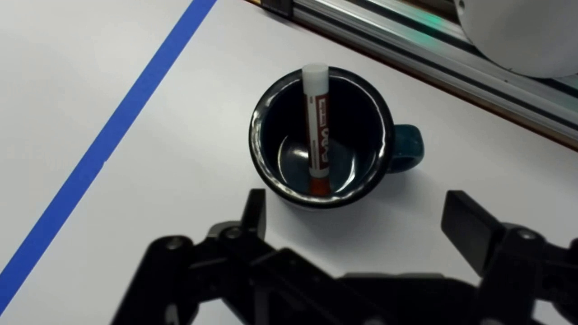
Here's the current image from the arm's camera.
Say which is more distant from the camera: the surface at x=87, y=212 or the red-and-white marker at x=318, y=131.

surface at x=87, y=212

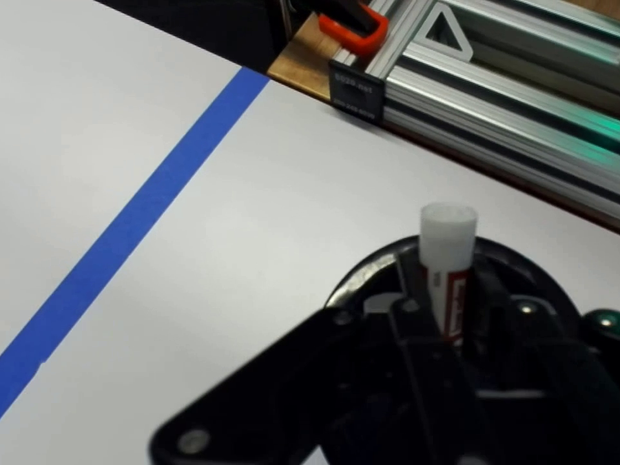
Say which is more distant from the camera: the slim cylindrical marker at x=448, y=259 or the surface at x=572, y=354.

slim cylindrical marker at x=448, y=259

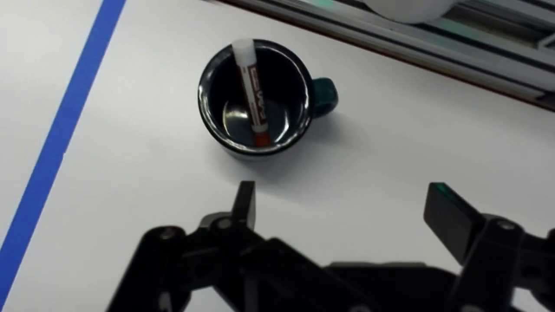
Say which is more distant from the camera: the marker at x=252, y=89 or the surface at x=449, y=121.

surface at x=449, y=121

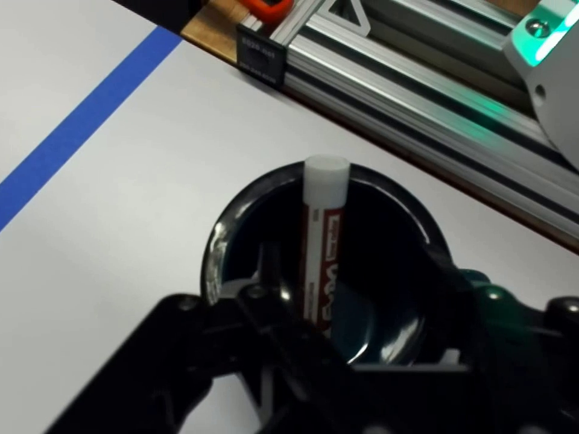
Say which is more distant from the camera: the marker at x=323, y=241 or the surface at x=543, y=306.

surface at x=543, y=306

